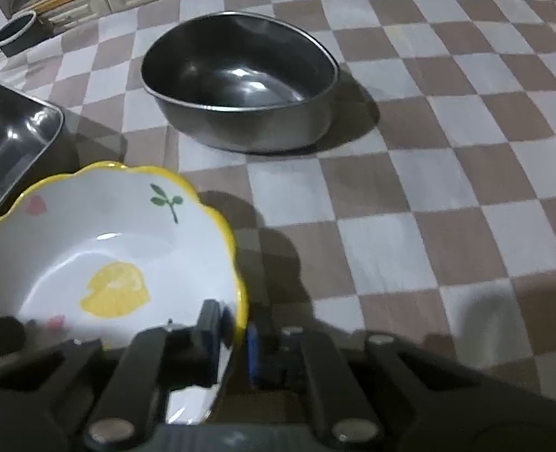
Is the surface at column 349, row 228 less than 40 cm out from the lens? yes
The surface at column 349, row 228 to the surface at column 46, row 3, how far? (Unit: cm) 201.1 cm
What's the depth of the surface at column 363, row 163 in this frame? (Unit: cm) 21.5 cm
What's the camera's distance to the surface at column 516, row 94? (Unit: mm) 229 mm
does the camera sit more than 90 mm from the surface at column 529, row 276 yes
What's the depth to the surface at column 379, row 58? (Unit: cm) 25.5 cm
